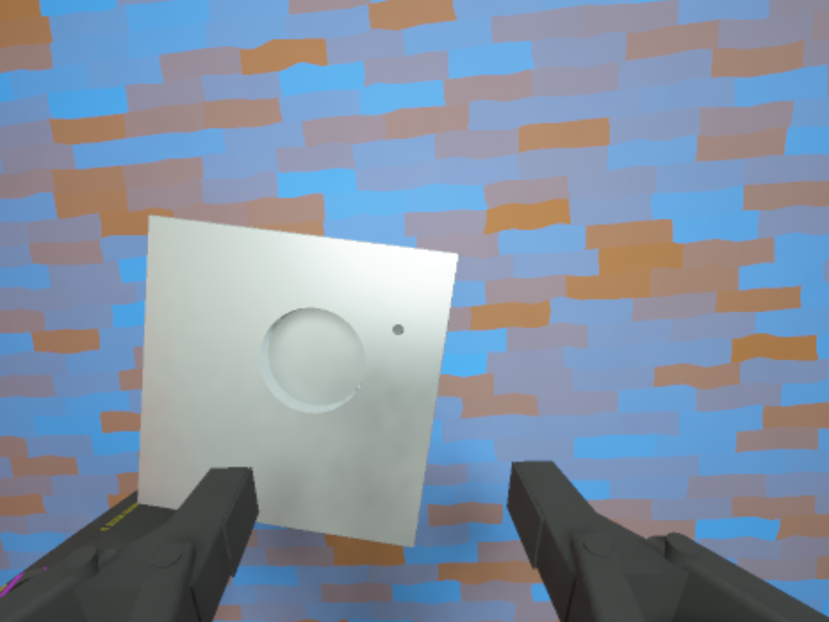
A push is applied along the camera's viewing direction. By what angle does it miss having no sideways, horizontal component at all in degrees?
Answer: 4 deg
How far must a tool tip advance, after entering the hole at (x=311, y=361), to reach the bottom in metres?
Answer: 0.010 metres
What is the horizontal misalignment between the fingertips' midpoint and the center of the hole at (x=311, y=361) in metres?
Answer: 0.038 metres
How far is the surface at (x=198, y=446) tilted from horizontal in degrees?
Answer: 0 deg
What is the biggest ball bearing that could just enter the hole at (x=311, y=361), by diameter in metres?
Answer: 0.044 metres
